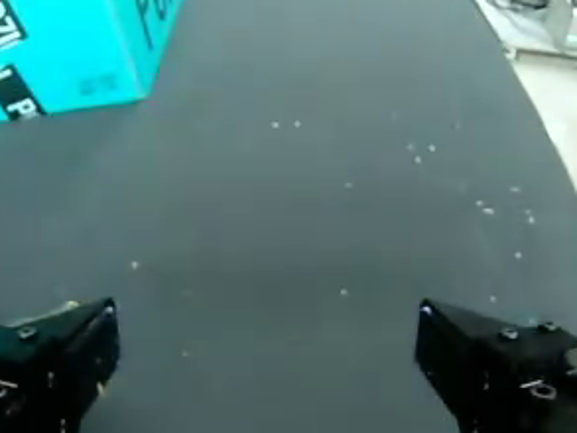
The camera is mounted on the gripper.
Find the depth of the spot at pixel (457, 302).
A) 3.5 in
B) 18.2 in
C) 6.0 in
D) 10.5 in
Answer:
D
What is the distance between the spot at pixel (449, 345) and the spot at pixel (438, 374), measured point to point?
A) 0.5 in
B) 1.0 in
C) 2.0 in
Answer:
A
Checking: how far is the spot at pixel (449, 345) from my camera right now?
A) 1.8 in
B) 0.5 in
C) 3.6 in
D) 0.9 in
Answer:
C
How far is the spot at pixel (457, 302) located from the spot at pixel (156, 343)?
A) 14.7 in
B) 8.0 in
C) 2.4 in
D) 4.4 in
Answer:
B
